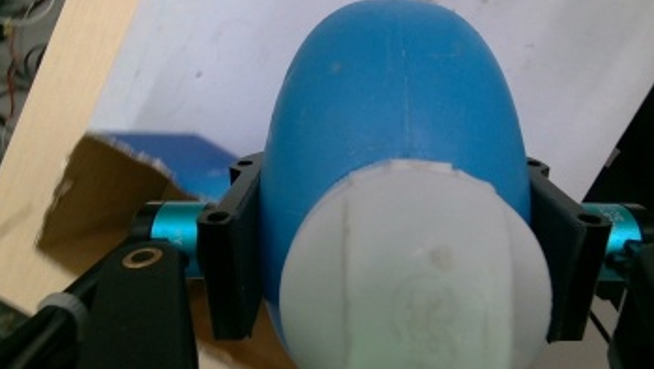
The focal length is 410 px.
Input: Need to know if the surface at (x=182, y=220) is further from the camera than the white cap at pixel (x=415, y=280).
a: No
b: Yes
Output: b
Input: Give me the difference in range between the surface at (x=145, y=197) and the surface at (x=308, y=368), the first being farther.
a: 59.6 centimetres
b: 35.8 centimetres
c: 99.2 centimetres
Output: b
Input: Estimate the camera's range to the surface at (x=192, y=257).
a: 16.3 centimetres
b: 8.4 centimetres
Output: b
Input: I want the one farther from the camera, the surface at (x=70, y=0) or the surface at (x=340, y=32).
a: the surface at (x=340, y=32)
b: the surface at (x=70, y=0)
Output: b
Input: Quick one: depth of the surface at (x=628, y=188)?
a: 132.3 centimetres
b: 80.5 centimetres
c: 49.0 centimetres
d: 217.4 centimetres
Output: c
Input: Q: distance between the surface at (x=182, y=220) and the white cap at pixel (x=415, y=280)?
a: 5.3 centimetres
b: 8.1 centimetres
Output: a
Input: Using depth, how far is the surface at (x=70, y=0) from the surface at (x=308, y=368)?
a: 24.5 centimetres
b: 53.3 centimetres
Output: b
